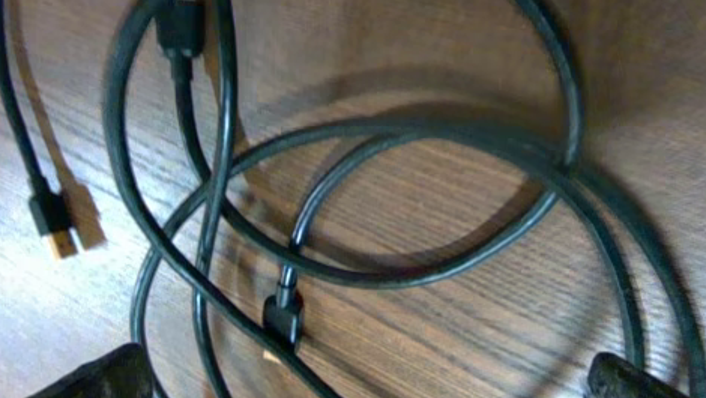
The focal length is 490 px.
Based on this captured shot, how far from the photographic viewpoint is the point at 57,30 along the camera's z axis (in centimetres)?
21.2

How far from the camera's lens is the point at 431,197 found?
0.156 metres

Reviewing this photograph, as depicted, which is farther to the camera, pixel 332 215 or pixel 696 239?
pixel 332 215

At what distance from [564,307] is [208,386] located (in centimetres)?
16.3

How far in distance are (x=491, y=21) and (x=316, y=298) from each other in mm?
114

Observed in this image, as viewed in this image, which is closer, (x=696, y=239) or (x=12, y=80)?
(x=696, y=239)

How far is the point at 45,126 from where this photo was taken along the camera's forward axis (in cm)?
23.1

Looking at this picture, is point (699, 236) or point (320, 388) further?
point (320, 388)

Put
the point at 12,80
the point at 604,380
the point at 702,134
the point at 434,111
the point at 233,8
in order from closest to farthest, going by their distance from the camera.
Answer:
the point at 604,380, the point at 702,134, the point at 434,111, the point at 233,8, the point at 12,80

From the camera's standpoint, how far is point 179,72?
0.586 ft

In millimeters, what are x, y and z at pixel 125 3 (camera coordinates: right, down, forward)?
(-88, -76, 193)

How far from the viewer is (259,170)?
184mm

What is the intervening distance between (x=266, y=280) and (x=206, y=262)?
0.024m

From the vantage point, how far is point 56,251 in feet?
0.770

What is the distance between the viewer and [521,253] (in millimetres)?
148

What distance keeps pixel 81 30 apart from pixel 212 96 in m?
0.071

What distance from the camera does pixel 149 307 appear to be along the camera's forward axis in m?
0.230

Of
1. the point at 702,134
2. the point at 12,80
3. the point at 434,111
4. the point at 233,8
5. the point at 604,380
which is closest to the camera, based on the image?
the point at 604,380

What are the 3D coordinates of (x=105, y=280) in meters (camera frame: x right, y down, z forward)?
(-0.119, 0.039, 0.240)

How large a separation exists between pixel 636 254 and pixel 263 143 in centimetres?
12.4

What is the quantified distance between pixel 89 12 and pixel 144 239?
97 millimetres

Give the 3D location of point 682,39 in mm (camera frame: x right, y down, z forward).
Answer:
(82, -40, 117)

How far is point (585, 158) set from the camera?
0.134m
